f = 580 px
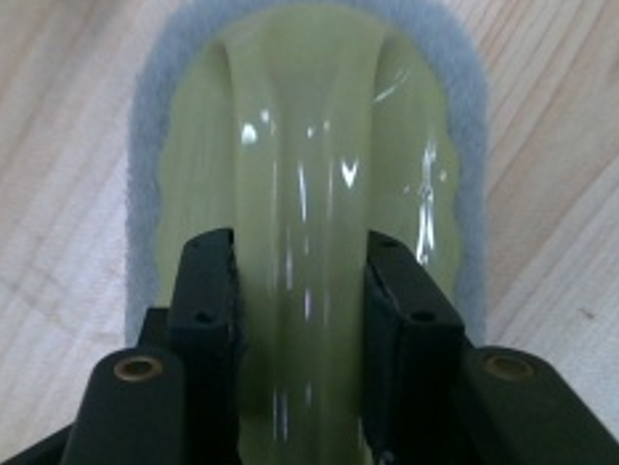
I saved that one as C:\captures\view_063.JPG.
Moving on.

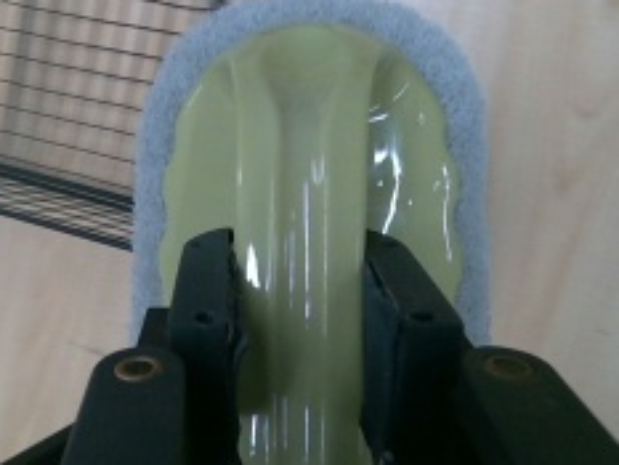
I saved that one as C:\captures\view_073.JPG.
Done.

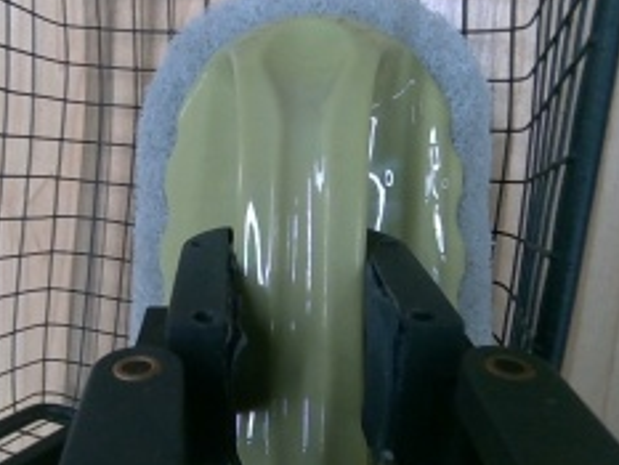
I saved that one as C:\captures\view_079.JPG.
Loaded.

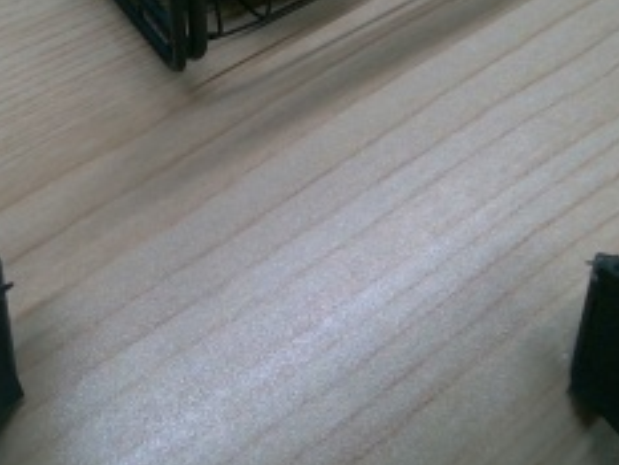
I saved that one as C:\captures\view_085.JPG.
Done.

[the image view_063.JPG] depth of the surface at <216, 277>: 9 cm
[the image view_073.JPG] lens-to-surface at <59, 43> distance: 28 cm
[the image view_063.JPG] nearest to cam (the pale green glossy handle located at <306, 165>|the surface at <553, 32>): the pale green glossy handle located at <306, 165>
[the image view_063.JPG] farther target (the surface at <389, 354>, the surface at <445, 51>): the surface at <445, 51>
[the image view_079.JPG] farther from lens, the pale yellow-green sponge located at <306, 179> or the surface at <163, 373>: the pale yellow-green sponge located at <306, 179>
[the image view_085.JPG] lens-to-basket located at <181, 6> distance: 10 cm
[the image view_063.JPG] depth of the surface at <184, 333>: 7 cm
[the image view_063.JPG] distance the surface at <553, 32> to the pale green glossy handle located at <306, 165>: 9 cm
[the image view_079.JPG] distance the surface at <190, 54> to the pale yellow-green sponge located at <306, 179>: 7 cm
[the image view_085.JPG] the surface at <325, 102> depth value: 13 cm
